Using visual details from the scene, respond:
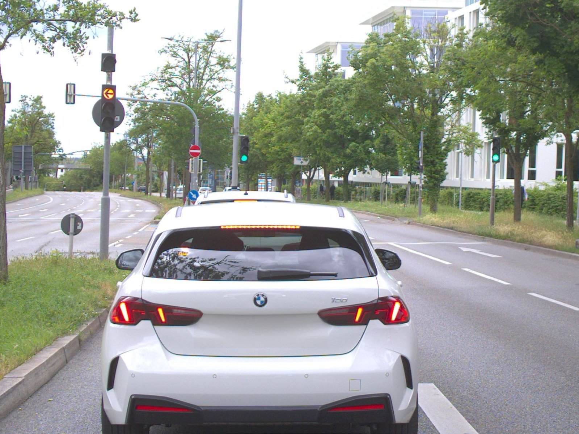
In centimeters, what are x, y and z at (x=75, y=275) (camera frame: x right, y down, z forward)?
(-312, 85, 1802)

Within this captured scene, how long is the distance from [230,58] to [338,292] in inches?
2832

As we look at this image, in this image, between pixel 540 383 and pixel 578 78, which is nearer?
pixel 540 383

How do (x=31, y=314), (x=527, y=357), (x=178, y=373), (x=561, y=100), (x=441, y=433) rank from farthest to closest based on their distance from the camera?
(x=561, y=100) → (x=31, y=314) → (x=527, y=357) → (x=441, y=433) → (x=178, y=373)

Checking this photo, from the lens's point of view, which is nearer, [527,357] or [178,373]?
[178,373]

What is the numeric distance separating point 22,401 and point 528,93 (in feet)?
103

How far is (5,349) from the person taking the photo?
10.2 m

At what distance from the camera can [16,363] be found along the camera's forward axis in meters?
9.61

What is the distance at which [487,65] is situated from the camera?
38.1 m

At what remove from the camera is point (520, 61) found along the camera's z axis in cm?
3959

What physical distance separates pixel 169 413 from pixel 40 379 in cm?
322

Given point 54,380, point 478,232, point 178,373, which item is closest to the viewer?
point 178,373

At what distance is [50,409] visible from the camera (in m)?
8.79

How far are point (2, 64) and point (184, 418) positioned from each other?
10053 mm

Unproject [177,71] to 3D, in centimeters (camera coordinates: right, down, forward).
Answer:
(-700, -908, 7782)

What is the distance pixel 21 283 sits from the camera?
15.8 metres

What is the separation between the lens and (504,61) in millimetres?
38851

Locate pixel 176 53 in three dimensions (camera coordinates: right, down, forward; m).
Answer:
(-7.24, -10.35, 79.02)

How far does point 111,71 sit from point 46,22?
8015 mm

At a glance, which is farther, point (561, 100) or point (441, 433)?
point (561, 100)

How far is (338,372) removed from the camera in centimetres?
650

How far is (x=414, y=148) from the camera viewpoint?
243 ft

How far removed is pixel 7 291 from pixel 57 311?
2549mm
